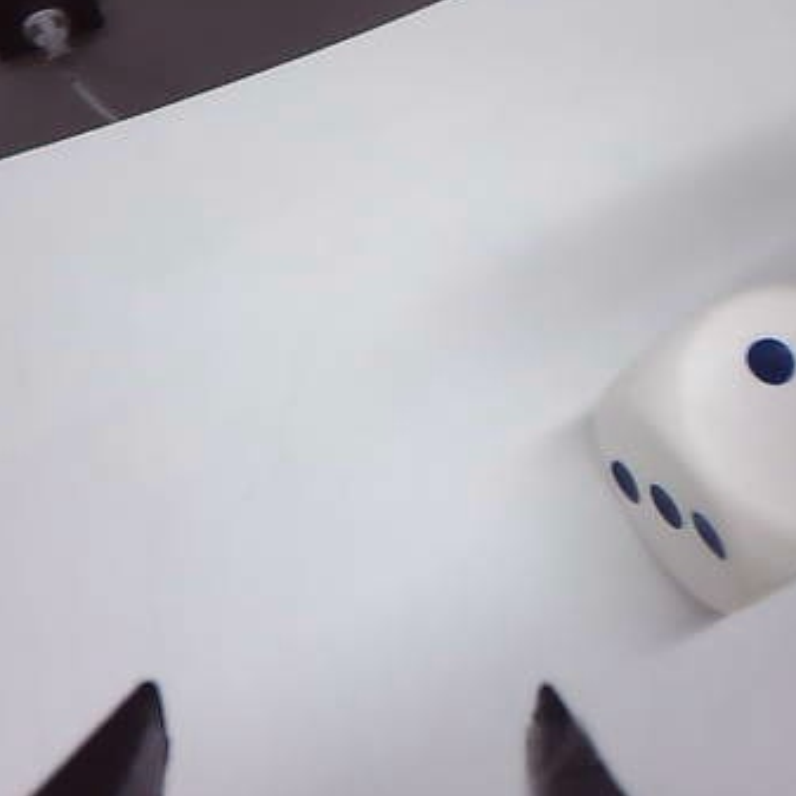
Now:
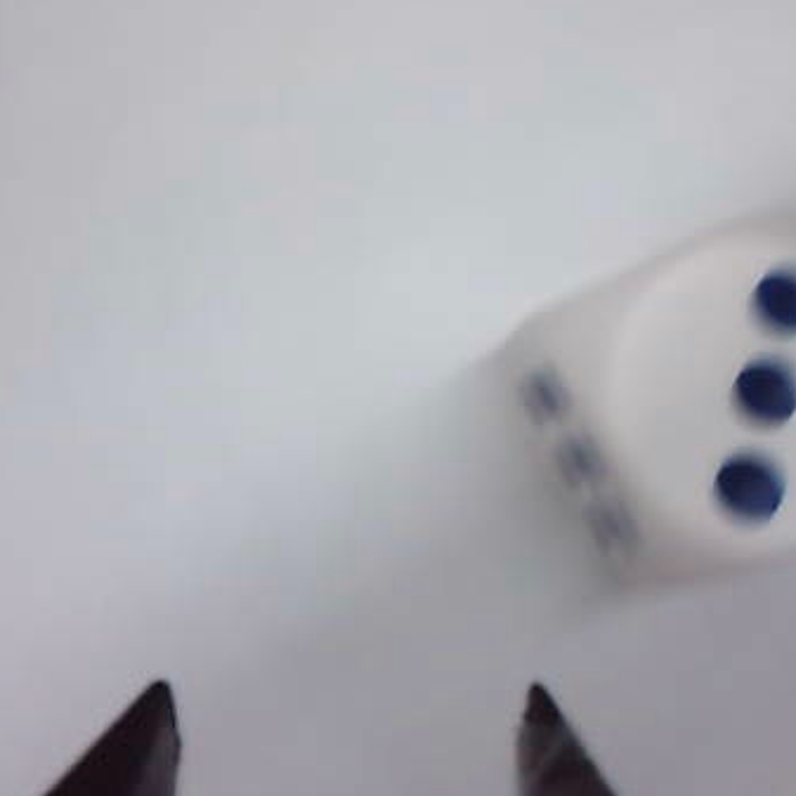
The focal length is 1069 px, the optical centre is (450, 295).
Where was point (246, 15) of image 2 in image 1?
[259, 334]
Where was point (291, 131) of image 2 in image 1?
[293, 443]
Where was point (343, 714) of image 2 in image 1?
out of view
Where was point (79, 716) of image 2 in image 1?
out of view
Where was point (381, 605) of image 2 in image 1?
out of view
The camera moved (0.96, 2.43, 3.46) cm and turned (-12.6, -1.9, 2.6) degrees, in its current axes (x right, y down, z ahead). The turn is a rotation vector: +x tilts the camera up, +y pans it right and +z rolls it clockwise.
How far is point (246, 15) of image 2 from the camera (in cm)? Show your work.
Same point in image 1: (259, 334)
Lens distortion: small
Without the rotation = (259, 334) rotated by (12.6, 1.9, -2.6) degrees = (289, 105)
Disparity in y = 105 - 15 = 90 px
Pixels from centre = 105 - 295 = -190 px
Depth = (focal length * move down - pixels from centre * move ahead) / disparity = (1069 * 2.43 - (-190) * 3.46) / 90 = (2597.67 - (-657.4)) / 90 = 3255.07 / 90 = 36.2 cm
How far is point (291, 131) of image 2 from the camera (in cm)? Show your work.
Same point in image 1: (293, 443)
Lens distortion: small
Without the rotation = (293, 443) rotated by (12.6, 1.9, -2.6) degrees = (332, 213)
Disparity in y = 213 - 131 = 82 px
Pixels from centre = 213 - 295 = -82 px
Depth = (focal length * move down - pixels from centre * move ahead) / disparity = (1069 * 2.43 - (-82) * 3.46) / 82 = (2597.67 - (-283.72)) / 82 = 2881.39 / 82 = 35.1 cm
